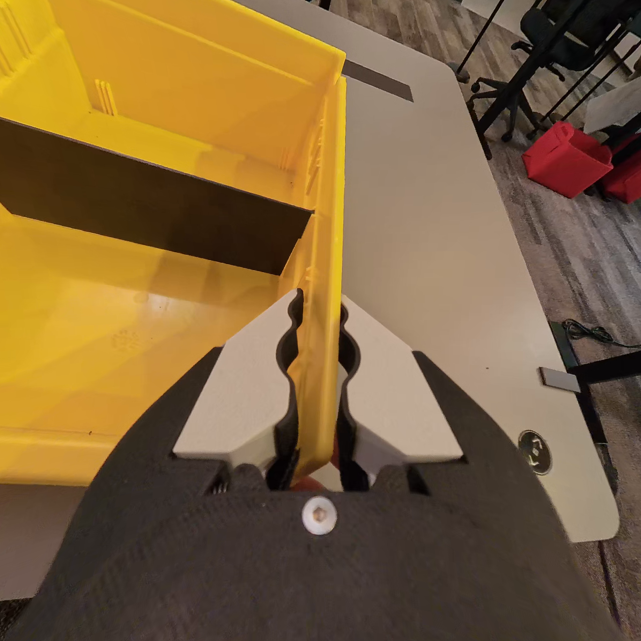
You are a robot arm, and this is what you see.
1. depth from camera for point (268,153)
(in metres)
0.271
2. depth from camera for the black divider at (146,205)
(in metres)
0.171
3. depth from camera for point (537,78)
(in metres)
3.143
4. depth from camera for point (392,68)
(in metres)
0.474
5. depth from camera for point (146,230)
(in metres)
0.190
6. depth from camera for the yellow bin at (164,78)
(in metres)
0.223
